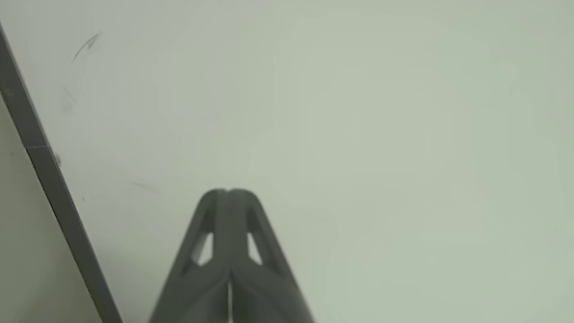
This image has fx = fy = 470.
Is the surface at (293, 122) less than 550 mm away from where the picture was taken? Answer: no
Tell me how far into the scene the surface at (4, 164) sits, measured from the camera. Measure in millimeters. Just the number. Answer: 702
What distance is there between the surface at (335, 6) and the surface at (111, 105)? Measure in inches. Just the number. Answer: 14.8
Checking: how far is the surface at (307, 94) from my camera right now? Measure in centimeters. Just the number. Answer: 71.8
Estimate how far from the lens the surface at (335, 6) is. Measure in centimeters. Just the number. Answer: 64.7
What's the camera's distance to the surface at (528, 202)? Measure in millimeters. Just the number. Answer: 764
